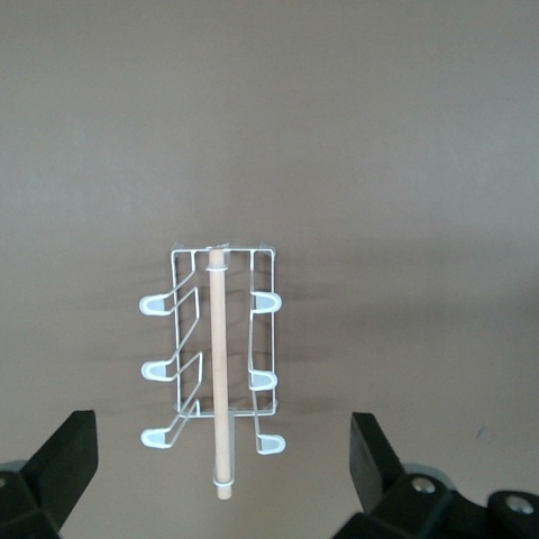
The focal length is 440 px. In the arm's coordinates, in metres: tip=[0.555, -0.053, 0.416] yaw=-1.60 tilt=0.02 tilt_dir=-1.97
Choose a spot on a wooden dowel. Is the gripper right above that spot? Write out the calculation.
Wooden dowel: at (218, 317)
Where the gripper would land: (237, 291)
Gap right in the image ≈ -0.015 m
Gap up in the image ≈ 0.001 m
Image right, in the arm's axes = (cos(yaw), sin(yaw)) = (cos(-1.60), sin(-1.60)) = (-0.029, -1.000)
Image up, in the arm's axes = (-sin(yaw), cos(yaw)) = (1.000, -0.029)
Move = gap right · image right + gap up · image up = -0.015 · (-0.029, -1.000) + 0.001 · (1.000, -0.029) = (0.001, 0.015) m
Goal = tip + move = (0.555, -0.053) + (0.001, 0.015) = (0.556, -0.038) m
Length of the move = √(0.001² + 0.015²) = 0.015 m
Lined up (within 0.02 m)? 0.015 < 0.02, so yes
